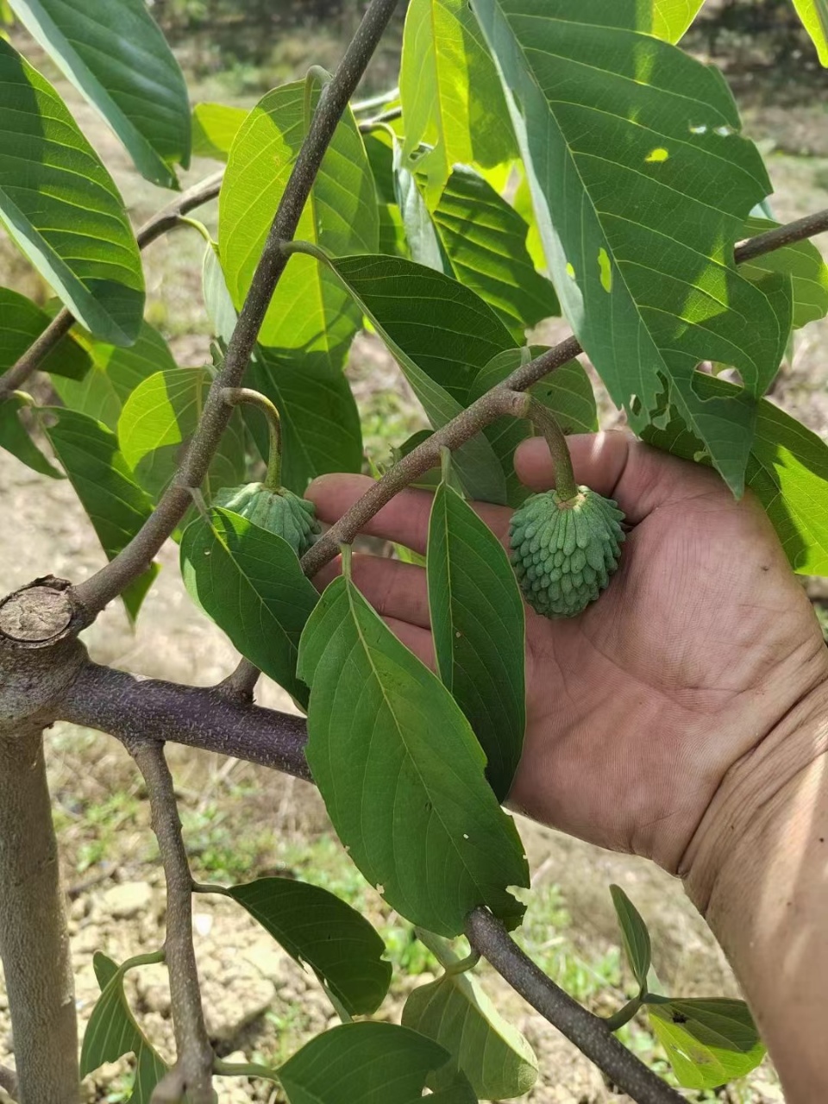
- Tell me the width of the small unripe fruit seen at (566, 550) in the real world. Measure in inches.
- 1.4 in
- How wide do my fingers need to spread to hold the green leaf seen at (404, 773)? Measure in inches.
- 1.8 in
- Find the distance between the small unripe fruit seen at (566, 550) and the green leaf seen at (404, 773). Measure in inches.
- 3.4 in
